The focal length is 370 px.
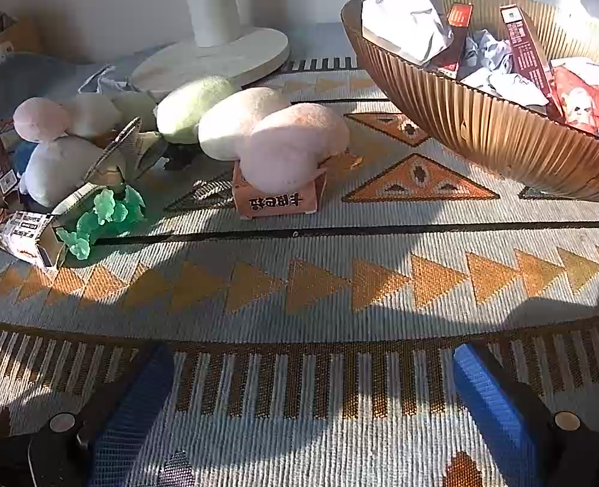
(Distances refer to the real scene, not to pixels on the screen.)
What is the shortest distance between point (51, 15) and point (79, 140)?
342 millimetres

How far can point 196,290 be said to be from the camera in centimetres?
16.2

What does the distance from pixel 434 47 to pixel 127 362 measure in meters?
0.228

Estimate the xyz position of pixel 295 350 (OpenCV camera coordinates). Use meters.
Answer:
(-0.002, 0.041, 0.138)

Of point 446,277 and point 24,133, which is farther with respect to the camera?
point 24,133

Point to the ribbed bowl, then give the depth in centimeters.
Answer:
(518,139), 11.8 centimeters

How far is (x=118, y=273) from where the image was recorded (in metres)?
0.173

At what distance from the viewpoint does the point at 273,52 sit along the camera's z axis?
0.970 ft

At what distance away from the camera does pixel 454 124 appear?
0.140 m

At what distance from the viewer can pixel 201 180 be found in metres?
0.212

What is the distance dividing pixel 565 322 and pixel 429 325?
64mm

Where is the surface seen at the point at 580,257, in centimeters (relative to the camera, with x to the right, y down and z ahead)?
(14.1, 0.7, 14.7)

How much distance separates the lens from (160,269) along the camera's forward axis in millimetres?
171

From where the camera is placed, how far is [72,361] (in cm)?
14.1

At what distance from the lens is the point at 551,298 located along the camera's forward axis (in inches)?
5.40

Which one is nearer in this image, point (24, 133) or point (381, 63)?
point (381, 63)

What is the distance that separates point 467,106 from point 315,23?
329mm

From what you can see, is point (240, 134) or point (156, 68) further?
point (156, 68)
